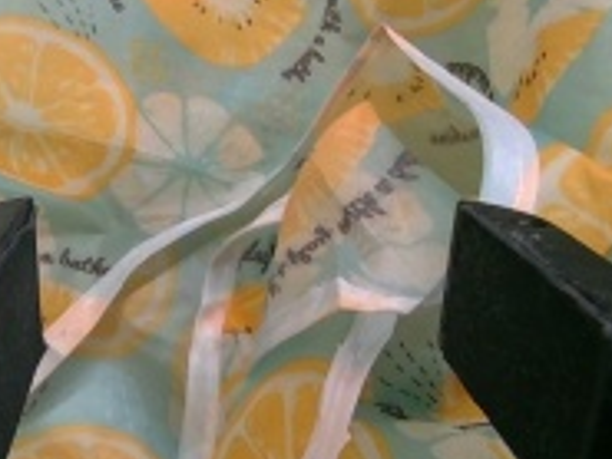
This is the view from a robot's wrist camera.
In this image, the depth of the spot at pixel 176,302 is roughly 17.9 centimetres.
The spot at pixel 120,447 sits 16.9 centimetres from the camera.
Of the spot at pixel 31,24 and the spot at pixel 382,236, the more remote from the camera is the spot at pixel 31,24.
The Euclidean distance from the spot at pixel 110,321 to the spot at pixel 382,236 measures 7.7 centimetres.
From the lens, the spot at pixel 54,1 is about 17.2 centimetres away.
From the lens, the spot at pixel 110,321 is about 17.3 centimetres away.
